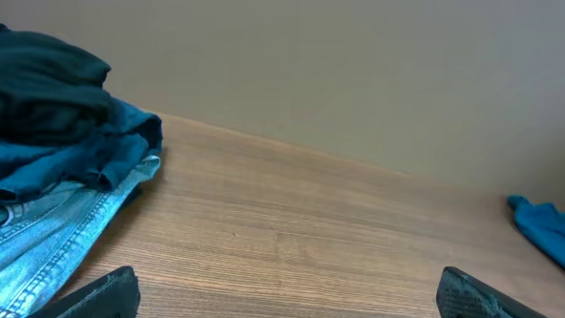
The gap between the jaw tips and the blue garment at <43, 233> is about 25.7 cm.
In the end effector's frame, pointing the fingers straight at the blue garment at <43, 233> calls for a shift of 20.3 cm left and 8.4 cm down.
